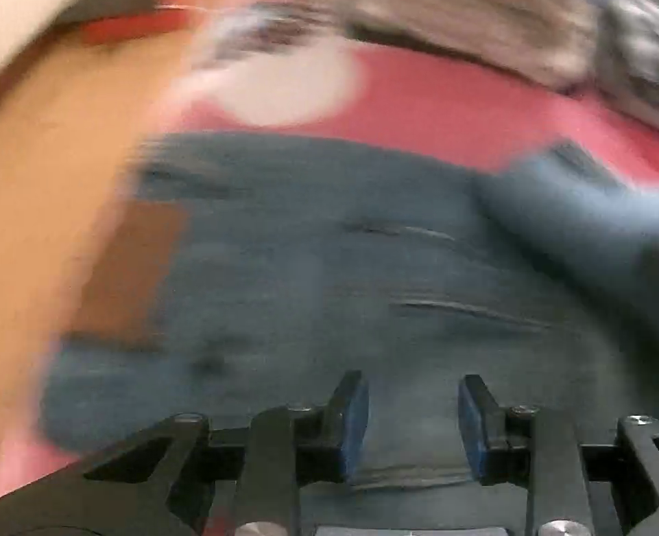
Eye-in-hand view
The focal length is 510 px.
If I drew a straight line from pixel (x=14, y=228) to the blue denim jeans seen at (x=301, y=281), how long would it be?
~29.9 in

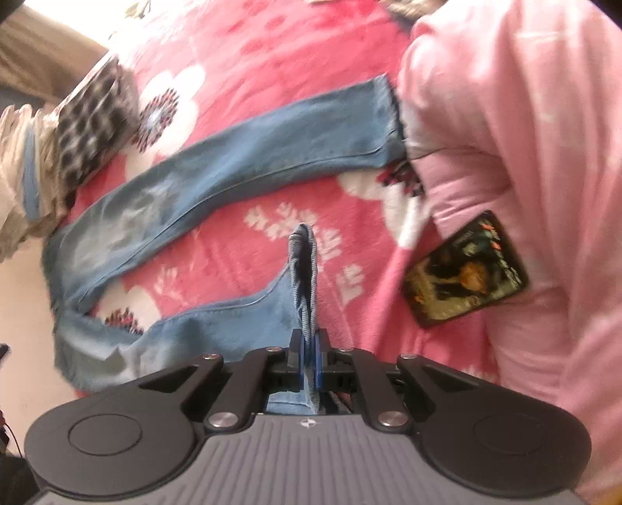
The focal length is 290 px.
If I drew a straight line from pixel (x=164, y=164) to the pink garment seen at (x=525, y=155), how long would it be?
~19.2 in

